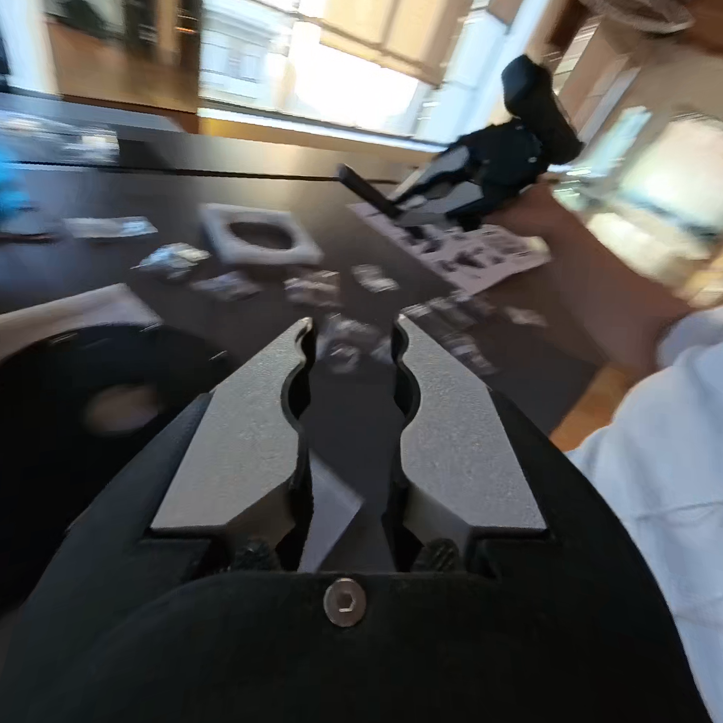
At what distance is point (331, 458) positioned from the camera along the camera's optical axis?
270 millimetres

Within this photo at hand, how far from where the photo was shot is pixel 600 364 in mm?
535

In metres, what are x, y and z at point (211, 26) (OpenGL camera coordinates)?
(-1.261, 2.823, -2.905)

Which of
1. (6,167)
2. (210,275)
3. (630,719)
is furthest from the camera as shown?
(210,275)

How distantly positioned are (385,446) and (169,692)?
0.257 metres

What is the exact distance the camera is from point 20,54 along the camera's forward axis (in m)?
2.114

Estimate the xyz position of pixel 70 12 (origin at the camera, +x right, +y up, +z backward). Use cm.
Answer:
(-165.3, 198.3, -194.7)

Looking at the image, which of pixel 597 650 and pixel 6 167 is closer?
pixel 597 650

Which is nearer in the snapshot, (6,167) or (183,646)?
(183,646)

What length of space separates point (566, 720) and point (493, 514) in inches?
1.09

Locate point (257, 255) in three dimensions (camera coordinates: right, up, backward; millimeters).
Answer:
(-121, 123, -408)

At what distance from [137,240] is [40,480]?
273 millimetres

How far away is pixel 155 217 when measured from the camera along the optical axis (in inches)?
16.22

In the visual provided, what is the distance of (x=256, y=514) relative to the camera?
0.219 ft

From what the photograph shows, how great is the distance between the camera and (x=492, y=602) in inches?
2.02

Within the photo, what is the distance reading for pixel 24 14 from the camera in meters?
1.880

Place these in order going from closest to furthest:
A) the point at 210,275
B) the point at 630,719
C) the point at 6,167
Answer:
the point at 630,719
the point at 6,167
the point at 210,275

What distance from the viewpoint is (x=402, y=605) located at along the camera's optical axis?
51 millimetres

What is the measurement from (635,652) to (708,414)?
29.0cm

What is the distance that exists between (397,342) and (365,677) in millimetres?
91

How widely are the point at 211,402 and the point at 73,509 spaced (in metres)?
0.158

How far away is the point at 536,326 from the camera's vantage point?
1.810 ft
